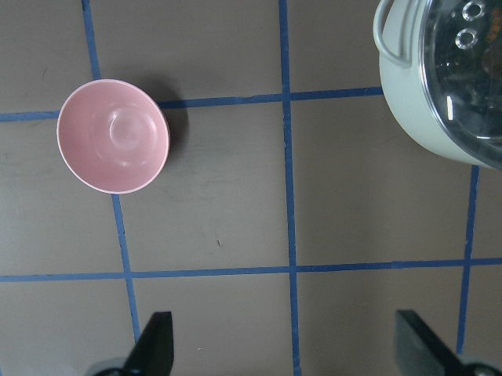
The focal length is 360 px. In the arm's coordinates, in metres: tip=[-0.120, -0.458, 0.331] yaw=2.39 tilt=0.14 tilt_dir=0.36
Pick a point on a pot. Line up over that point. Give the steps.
Pot: at (440, 46)
Where the gripper would land: (277, 175)
Gap right in the picture ≈ 0.147 m
Gap up in the picture ≈ 0.143 m
Picture right, in the arm's axes = (cos(yaw), sin(yaw)) = (cos(2.39), sin(2.39)) = (-0.731, 0.683)
Picture up, in the arm's axes = (-sin(yaw), cos(yaw)) = (-0.683, -0.731)
Move = gap right · picture right + gap up · picture up = 0.147 · (-0.731, 0.683) + 0.143 · (-0.683, -0.731) = (-0.205, -0.004) m
Target = tip + move = (-0.120, -0.458) + (-0.205, -0.004) = (-0.325, -0.462) m
Length of the move = √((-0.205)² + (-0.004)²) = 0.205 m
Lined up before moving (within 0.02 m)? 0.205 ≥ 0.02, so no
